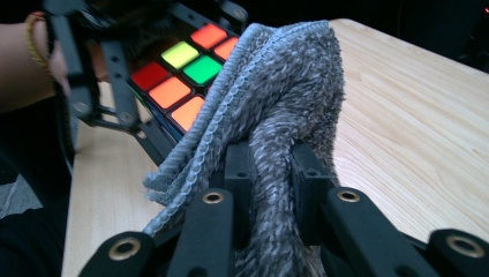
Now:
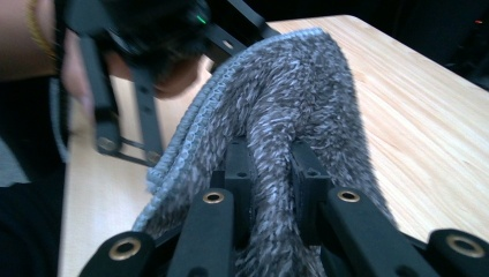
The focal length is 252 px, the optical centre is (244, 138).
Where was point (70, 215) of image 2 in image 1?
[72, 233]
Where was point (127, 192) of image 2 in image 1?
[125, 207]
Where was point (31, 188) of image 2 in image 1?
[42, 212]
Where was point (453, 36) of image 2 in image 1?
[461, 27]
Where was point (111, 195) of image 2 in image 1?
[110, 211]
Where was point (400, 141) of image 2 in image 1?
[401, 135]
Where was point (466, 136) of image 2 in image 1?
[473, 124]
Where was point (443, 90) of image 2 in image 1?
[445, 80]
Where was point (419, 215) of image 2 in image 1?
[424, 209]
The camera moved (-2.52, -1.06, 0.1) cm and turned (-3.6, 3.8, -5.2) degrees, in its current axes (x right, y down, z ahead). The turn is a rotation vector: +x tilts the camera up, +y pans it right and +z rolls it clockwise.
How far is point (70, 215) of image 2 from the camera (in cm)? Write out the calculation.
Match in image 1: (72, 233)
Lens distortion: small
Without the rotation = (72, 233) rotated by (3.6, -3.8, 5.2) degrees = (43, 203)
Parallax in x = 43 - 70 = -27 px
Pixels from centre = 43 - 244 = -201 px
Depth = (focal length * move right - pixels from centre * move ahead) / parallax = (252 * (-2.52) - (-201) * 0.1) / (-27) = (-635.04 - (-20.1)) / (-27) = -614.94 / (-27) = 22.8 cm
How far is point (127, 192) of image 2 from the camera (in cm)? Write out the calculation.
Match in image 1: (125, 207)
Lens distortion: small
Without the rotation = (125, 207) rotated by (3.6, -3.8, 5.2) degrees = (100, 180)
Parallax in x = 100 - 127 = -27 px
Pixels from centre = 100 - 244 = -144 px
Depth = (focal length * move right - pixels from centre * move ahead) / parallax = (252 * (-2.52) - (-144) * 0.1) / (-27) = (-635.04 - (-14.4)) / (-27) = -620.64 / (-27) = 23.0 cm
